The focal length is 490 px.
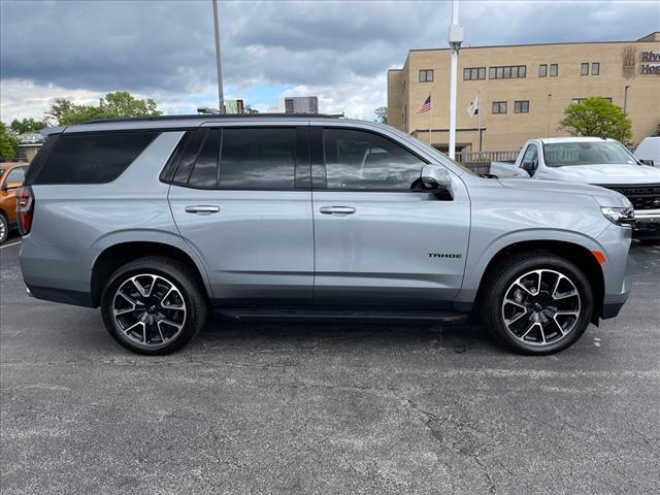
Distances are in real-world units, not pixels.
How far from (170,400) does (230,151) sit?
6.45ft

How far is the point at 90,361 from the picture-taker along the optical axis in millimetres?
4156

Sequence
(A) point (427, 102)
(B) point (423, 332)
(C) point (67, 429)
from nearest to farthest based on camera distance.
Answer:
(C) point (67, 429), (B) point (423, 332), (A) point (427, 102)

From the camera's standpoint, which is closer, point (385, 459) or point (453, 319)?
point (385, 459)

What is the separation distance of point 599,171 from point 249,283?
6537 millimetres

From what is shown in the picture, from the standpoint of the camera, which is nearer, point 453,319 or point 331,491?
point 331,491

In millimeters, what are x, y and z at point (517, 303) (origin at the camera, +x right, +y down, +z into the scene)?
(1491, 448, 3926)

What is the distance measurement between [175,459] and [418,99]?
5841cm

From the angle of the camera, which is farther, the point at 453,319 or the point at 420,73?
the point at 420,73

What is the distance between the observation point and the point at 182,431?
3.03 meters

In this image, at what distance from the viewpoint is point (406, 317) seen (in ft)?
12.9

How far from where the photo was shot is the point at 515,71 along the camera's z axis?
56094 mm

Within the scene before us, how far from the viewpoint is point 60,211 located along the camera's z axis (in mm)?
3998

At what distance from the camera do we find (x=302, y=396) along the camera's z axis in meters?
3.45

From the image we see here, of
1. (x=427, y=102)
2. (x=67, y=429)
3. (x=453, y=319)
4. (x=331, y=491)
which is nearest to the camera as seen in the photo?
(x=331, y=491)

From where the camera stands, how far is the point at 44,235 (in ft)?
13.3

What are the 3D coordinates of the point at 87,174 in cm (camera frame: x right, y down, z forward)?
(-201, -60, 407)

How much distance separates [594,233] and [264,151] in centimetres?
265

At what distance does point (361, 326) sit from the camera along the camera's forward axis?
15.8 ft

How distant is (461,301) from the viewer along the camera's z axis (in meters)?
3.92

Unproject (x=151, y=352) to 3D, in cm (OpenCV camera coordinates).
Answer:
(-151, 88, 416)

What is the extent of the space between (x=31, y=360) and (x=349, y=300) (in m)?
2.78

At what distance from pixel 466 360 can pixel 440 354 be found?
226 millimetres
